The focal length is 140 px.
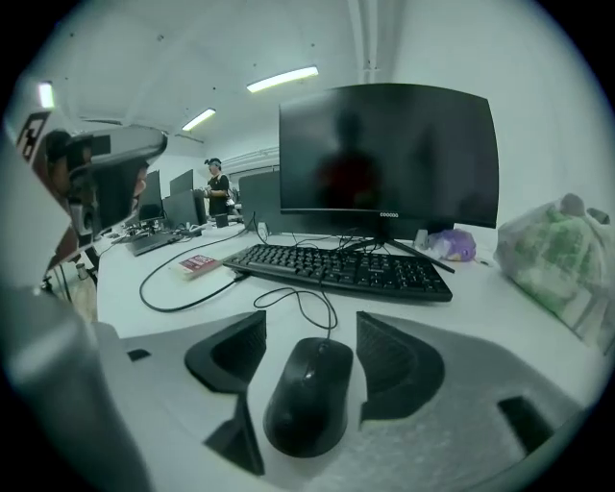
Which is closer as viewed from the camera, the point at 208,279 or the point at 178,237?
the point at 208,279

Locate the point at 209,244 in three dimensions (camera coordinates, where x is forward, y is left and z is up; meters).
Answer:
(0.527, 0.417, -0.014)

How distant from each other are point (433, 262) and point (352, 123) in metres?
0.41

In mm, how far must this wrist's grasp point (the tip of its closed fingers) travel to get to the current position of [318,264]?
172

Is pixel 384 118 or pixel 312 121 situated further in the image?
pixel 312 121

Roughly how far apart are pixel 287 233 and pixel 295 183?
0.738ft

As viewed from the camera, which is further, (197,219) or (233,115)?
(233,115)

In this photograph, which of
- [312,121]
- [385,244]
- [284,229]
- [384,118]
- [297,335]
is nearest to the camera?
[297,335]

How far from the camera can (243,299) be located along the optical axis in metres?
0.23

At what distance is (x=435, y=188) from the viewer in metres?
0.27

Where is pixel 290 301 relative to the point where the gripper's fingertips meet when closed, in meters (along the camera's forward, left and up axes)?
(0.115, 0.024, -0.044)

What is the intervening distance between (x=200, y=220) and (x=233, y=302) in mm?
810

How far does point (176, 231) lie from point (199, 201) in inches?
11.34

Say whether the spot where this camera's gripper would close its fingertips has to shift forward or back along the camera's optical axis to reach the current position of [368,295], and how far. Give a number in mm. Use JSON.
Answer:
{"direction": "forward", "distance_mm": 115}

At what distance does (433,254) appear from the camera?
0.32 metres

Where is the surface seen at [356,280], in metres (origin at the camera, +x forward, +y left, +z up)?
(0.220, -0.076, -0.062)

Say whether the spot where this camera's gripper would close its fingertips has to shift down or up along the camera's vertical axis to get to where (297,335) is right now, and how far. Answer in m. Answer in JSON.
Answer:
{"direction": "down", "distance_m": 0.063}

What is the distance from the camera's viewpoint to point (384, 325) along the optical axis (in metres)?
0.06

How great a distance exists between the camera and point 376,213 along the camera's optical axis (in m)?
0.35

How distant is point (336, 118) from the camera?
309 millimetres

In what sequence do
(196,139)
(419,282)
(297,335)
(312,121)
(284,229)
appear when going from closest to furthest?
(297,335) → (419,282) → (312,121) → (284,229) → (196,139)

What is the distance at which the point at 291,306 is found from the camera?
0.21 m

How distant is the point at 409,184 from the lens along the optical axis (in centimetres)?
29.5

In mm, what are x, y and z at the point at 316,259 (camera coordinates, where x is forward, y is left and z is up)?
(296, -15, -39)

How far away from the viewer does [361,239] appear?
0.47m

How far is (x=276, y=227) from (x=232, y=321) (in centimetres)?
52.7

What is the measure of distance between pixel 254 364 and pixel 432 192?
0.44m
